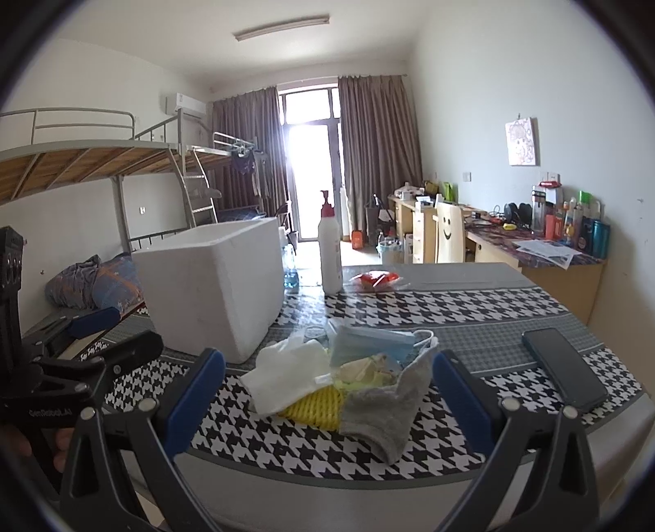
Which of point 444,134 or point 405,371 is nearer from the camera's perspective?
point 405,371

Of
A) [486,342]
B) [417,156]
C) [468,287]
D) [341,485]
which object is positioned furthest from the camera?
[417,156]

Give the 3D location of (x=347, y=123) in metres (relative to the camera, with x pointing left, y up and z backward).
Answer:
(-0.291, 2.338, -3.253)

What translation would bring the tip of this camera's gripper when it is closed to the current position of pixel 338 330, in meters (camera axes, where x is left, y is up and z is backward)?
(-0.010, -0.017, -0.127)

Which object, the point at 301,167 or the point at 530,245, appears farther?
the point at 301,167

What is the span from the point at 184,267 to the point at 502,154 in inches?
74.92

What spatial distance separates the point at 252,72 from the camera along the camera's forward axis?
2879 mm

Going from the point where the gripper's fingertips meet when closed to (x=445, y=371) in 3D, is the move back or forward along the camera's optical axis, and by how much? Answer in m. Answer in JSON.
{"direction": "back", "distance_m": 0.041}

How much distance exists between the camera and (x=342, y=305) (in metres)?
0.436

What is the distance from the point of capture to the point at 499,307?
1.208 ft

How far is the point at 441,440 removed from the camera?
0.172 metres

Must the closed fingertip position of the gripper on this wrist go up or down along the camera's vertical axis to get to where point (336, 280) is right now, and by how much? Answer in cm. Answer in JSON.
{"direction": "up", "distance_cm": 3.3}

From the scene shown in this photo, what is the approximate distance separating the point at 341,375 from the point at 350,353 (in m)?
0.050

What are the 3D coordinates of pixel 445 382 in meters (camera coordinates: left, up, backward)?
(-0.047, -0.042, -0.087)

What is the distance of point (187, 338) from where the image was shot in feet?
1.008

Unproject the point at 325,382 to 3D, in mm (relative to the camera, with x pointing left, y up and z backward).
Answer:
(2, -101, -229)

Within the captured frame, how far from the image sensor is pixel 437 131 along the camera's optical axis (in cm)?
242.8

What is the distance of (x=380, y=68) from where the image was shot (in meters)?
2.838

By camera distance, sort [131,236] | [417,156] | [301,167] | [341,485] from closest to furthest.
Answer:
[341,485] → [131,236] → [417,156] → [301,167]

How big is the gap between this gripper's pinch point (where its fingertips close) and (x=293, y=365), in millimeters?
119

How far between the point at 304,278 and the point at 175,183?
3278mm

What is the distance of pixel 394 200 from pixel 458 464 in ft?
9.860

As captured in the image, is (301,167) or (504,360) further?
(301,167)

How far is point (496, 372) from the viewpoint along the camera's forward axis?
0.236 m

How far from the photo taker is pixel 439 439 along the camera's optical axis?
0.174 meters

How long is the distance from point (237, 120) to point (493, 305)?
432.9 cm

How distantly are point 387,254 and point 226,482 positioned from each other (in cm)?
264.0
